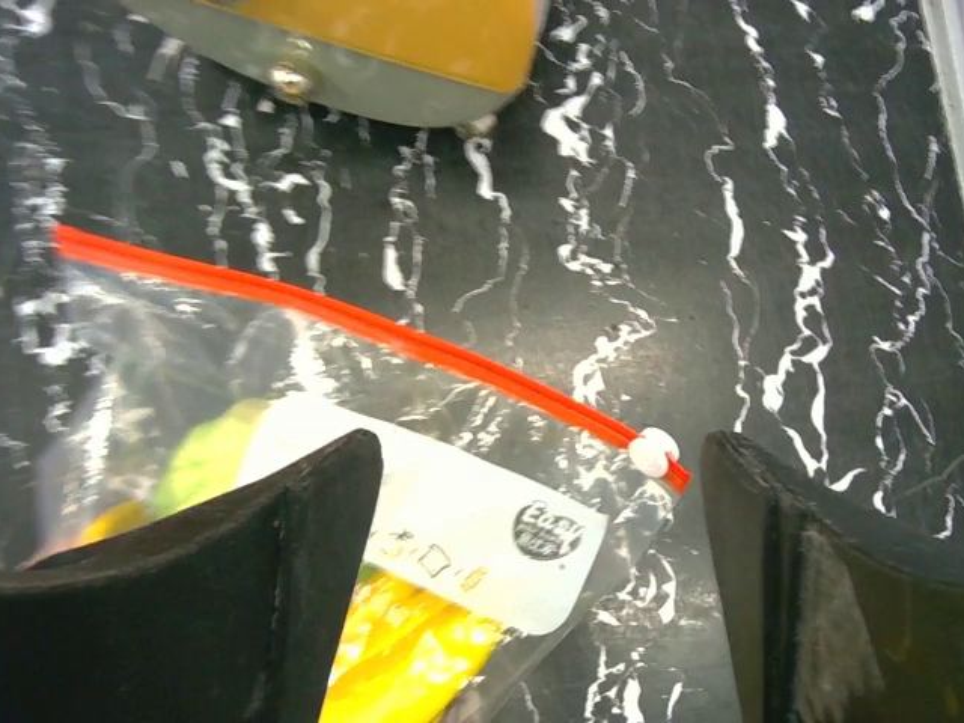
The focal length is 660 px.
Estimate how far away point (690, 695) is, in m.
0.348
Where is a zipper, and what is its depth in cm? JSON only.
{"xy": [85, 247], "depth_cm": 25.5}
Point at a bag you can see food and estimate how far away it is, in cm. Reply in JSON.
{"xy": [249, 368], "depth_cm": 25.6}
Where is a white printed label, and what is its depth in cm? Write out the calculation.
Location: (484, 538)
Endpoints: (391, 572), (447, 444)
Size in pixels = √((447 − 391)² + (572 − 444)²) = 140 px
Real size ≈ 5.2 cm
Distance = focal length × real size ÷ size in pixels = 660 × 5.2 ÷ 140 = 24.5 cm
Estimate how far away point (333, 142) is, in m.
0.371
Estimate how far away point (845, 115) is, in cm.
39.6
